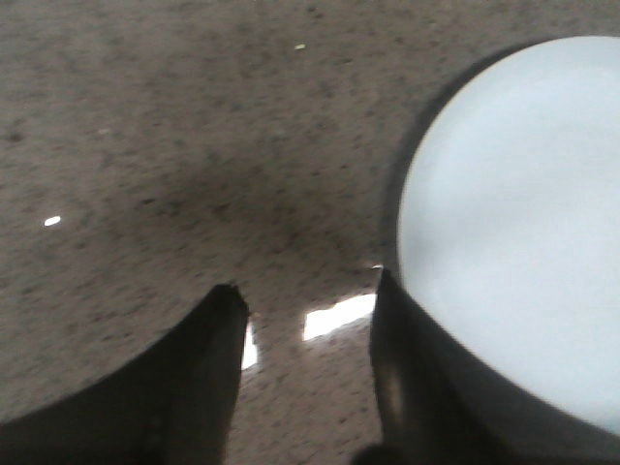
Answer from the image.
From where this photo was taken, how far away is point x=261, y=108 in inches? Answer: 8.5
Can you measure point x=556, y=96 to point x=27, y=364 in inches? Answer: 10.4
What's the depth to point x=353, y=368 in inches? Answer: 8.6
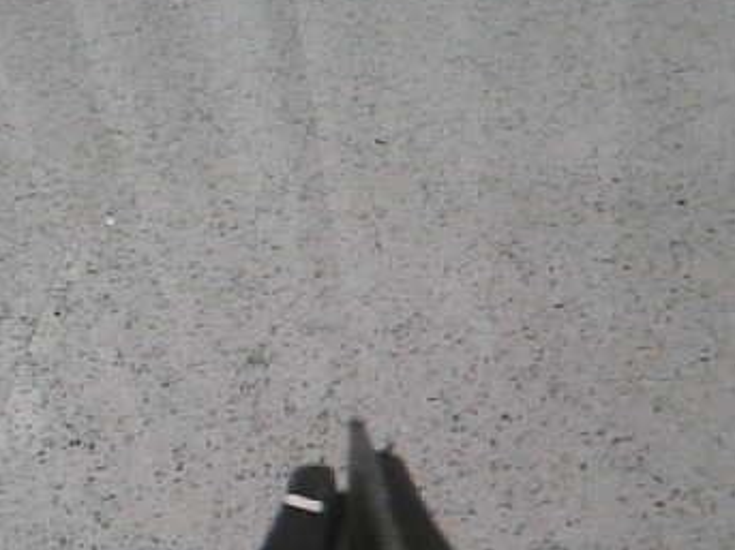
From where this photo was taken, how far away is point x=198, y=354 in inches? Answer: 14.2
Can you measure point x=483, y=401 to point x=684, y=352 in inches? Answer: 2.6
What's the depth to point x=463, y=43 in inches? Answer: 20.0
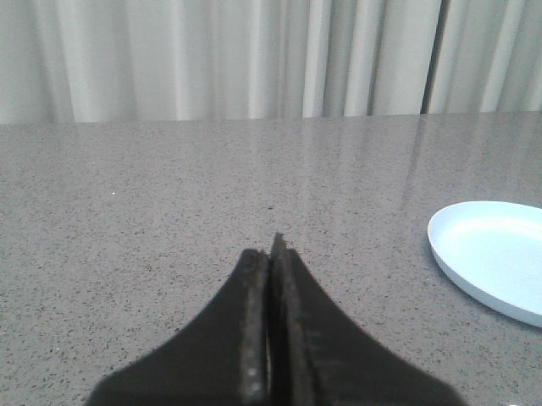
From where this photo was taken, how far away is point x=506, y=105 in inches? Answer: 34.8
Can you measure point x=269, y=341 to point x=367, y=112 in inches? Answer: 31.3
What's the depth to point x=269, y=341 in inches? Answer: 4.2
